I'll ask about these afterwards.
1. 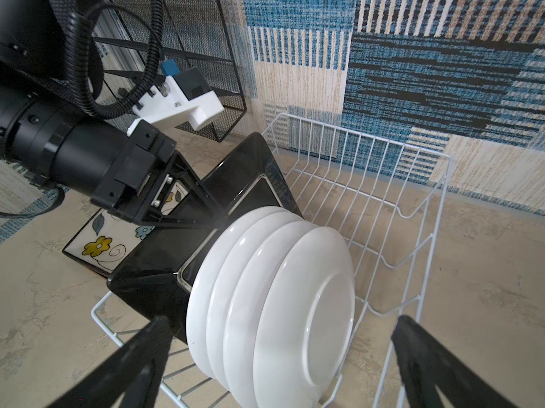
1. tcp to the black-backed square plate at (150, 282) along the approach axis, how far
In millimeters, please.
88 millimetres
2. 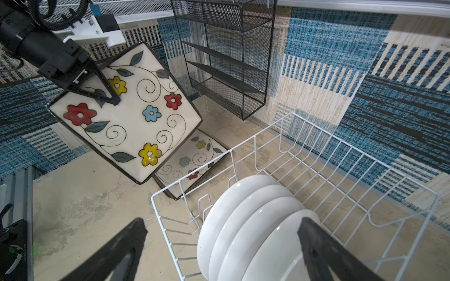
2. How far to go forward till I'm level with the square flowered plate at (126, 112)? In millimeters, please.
260 millimetres
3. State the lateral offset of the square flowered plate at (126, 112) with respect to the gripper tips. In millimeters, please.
197 millimetres to the left
